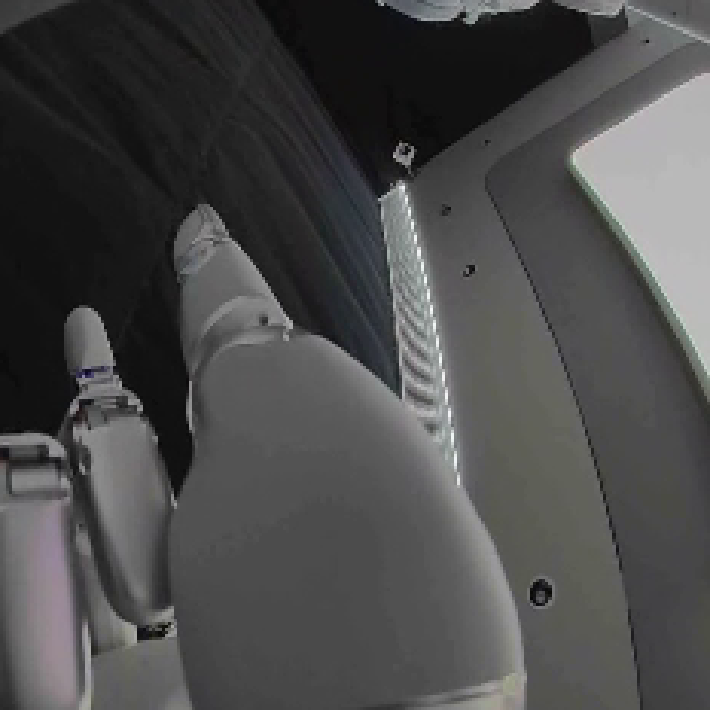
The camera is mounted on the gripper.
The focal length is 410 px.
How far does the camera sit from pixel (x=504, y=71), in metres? Roughly 2.605 m from the viewpoint.
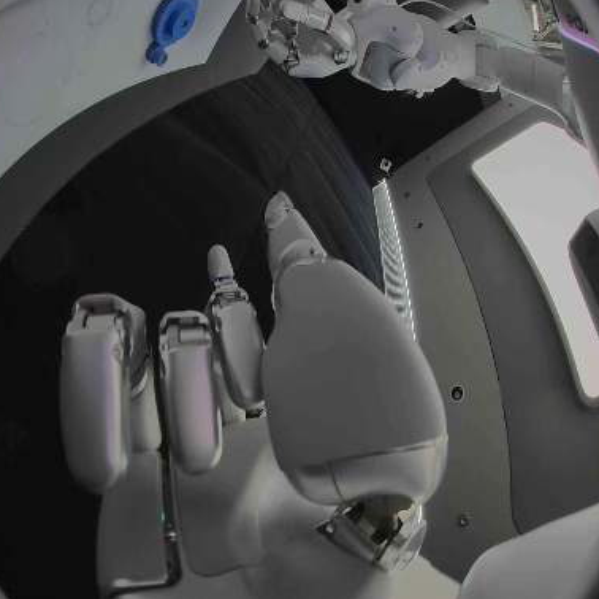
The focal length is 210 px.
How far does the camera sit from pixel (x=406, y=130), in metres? Roughly 2.231 m from the viewpoint.
